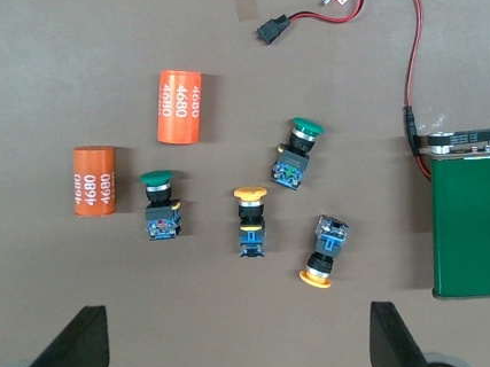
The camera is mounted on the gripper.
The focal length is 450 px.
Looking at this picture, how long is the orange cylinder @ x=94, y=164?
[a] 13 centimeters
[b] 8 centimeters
[b]

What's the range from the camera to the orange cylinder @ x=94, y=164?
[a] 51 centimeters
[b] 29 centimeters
[a]

